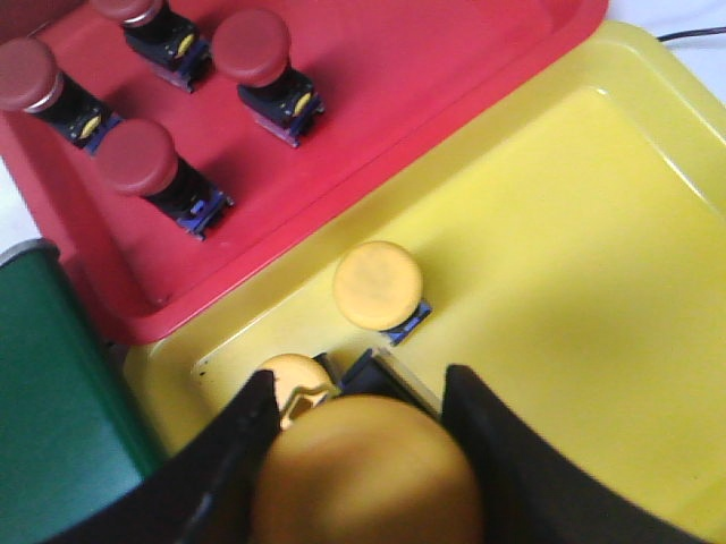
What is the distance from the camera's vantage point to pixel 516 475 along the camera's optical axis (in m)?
0.075

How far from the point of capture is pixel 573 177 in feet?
1.006

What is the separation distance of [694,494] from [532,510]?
25.2 centimetres

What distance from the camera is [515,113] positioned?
306mm

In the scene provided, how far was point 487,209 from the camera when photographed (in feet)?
1.014

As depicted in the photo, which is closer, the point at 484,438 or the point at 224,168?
the point at 484,438

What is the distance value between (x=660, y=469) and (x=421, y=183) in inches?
7.20

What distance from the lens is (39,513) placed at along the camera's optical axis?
236 millimetres

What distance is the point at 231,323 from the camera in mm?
302

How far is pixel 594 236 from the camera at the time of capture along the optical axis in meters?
0.297

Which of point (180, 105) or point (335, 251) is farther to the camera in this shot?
point (180, 105)

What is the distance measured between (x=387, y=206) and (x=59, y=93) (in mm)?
178

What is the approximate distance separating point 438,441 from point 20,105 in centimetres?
27.8

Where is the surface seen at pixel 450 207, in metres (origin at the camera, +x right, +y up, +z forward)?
(0.051, 0.029, 0.312)

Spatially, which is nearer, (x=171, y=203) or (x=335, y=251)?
(x=171, y=203)

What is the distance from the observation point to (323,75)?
0.342 meters

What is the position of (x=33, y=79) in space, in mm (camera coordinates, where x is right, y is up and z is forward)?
(-159, 88, 275)

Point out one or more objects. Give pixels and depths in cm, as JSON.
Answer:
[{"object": "yellow button", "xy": [369, 477], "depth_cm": 8.7}, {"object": "red tray", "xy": [431, 68], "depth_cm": 33.3}, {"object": "yellow tray", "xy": [567, 251], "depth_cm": 29.7}]
